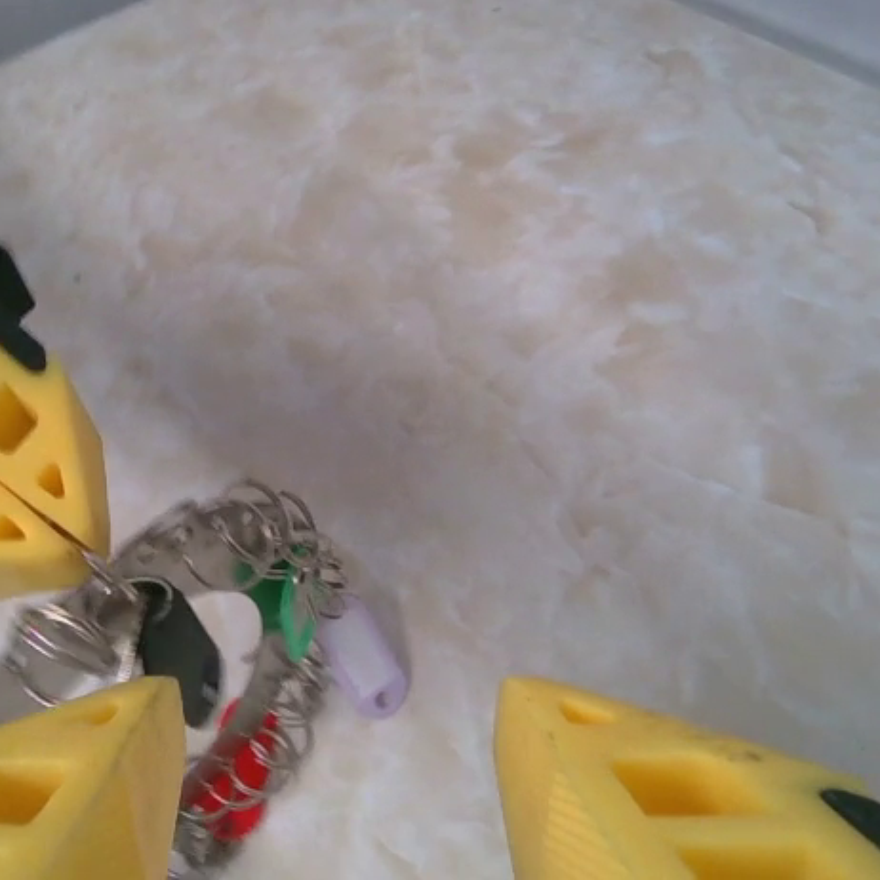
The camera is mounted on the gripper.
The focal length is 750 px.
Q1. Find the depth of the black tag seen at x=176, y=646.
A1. Roughly 163mm.

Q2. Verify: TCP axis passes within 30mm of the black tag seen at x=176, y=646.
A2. No.

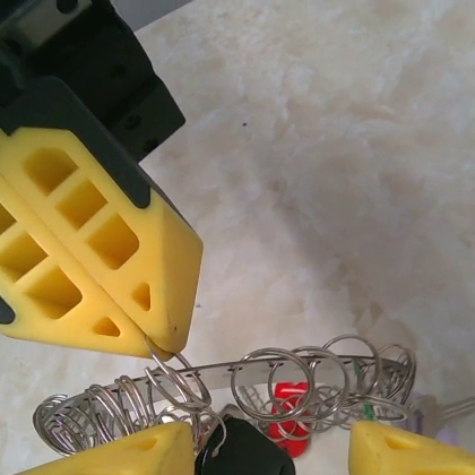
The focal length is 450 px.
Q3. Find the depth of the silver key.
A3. Roughly 226mm.

